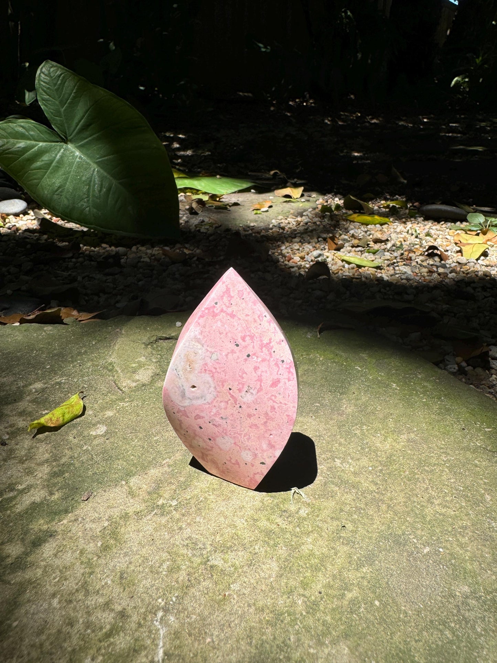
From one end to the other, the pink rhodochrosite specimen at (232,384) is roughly 123 millimeters.
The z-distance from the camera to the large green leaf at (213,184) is 1030 millimeters.
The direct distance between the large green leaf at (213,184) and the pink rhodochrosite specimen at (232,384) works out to 593 millimeters.
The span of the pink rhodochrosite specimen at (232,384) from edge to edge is 76 millimeters.
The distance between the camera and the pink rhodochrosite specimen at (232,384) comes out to 477 millimeters.
